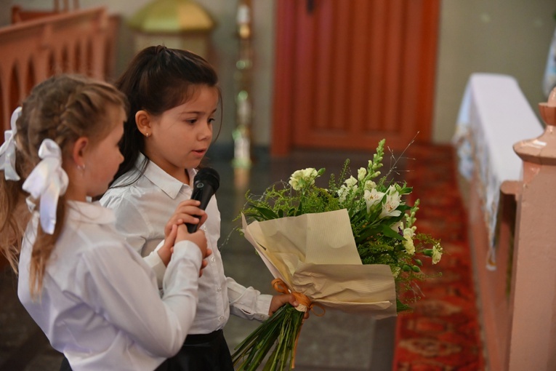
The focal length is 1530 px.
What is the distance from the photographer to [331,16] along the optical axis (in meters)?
14.0

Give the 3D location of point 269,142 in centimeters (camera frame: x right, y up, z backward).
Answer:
(-8, 41, -1439)

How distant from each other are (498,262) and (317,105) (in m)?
8.24

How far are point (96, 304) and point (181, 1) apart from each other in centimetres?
1066

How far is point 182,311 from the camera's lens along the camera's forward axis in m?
2.67

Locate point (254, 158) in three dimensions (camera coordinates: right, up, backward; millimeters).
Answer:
(-213, 235, -13602)

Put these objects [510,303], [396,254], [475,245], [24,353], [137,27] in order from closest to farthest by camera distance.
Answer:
[396,254], [510,303], [24,353], [475,245], [137,27]

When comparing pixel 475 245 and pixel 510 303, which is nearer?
pixel 510 303

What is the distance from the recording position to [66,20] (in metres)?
11.2

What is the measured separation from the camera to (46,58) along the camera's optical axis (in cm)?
980

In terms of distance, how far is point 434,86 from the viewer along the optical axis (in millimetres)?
14234

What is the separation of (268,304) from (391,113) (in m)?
10.8

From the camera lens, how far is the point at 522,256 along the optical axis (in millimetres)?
4105

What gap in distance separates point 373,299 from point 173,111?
59 cm

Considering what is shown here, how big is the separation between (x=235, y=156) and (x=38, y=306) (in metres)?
10.9

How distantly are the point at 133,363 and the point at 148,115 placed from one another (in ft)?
2.49

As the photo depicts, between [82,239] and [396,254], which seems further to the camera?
[396,254]

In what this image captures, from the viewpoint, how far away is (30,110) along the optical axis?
263 centimetres

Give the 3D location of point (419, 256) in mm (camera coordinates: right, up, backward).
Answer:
(870, -435, -9414)

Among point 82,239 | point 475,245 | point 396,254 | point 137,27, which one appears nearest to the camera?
point 82,239

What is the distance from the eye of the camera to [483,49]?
45.6 ft

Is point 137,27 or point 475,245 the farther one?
point 137,27

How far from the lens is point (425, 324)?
7.04 meters
